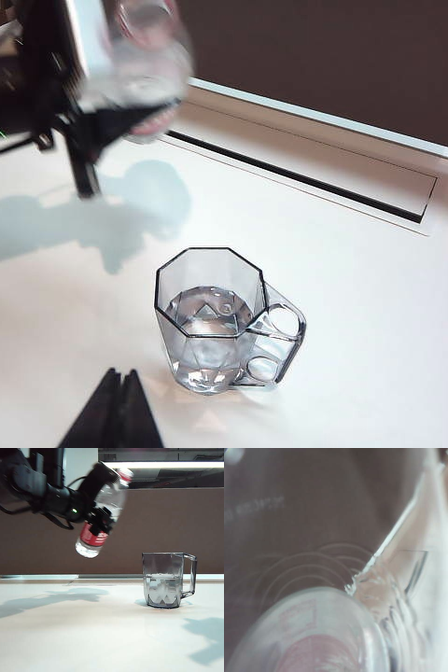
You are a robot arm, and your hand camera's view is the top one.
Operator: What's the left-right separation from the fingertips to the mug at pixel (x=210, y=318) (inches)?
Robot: 1.8 inches to the right.
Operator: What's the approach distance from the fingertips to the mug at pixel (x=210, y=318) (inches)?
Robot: 8.3 inches.
